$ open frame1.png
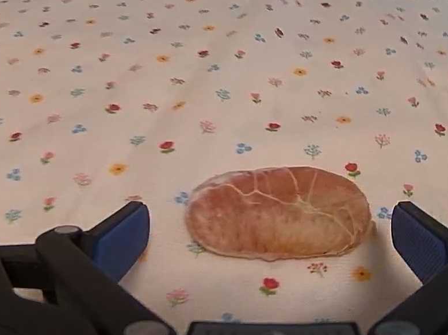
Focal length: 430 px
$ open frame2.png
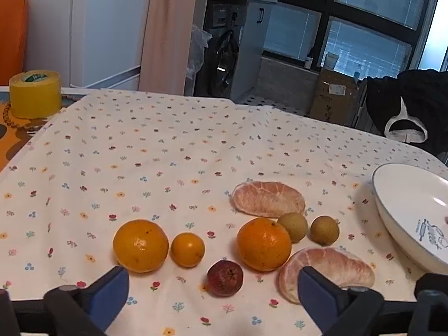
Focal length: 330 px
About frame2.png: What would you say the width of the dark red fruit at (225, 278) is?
Approximately 2.6 centimeters.

